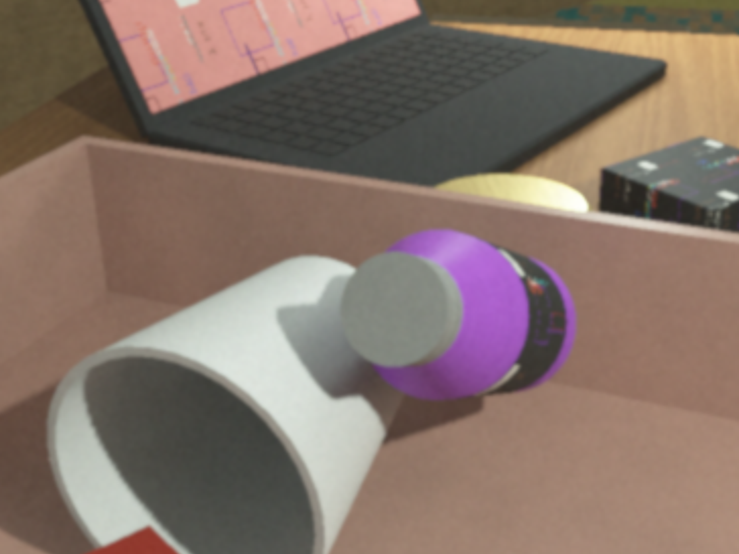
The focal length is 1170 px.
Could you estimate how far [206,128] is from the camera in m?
0.72

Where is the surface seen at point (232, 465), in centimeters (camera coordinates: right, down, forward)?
(-4.5, 6.3, 39.2)

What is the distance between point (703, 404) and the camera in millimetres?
437

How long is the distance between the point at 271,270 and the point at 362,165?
28.6 cm

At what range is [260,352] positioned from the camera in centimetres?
32.2

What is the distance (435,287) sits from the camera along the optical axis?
0.990 ft

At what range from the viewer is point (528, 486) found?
1.319ft

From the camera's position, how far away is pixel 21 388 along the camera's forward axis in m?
0.47

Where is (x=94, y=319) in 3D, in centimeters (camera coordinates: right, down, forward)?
(-12.1, 1.9, 52.1)

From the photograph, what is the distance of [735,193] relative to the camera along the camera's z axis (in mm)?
573

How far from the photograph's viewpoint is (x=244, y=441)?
0.40 m

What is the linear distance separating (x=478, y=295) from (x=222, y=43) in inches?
19.76

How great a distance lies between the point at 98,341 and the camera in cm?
50.3

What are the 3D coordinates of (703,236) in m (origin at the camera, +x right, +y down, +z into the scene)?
(0.118, -0.014, 0.410)
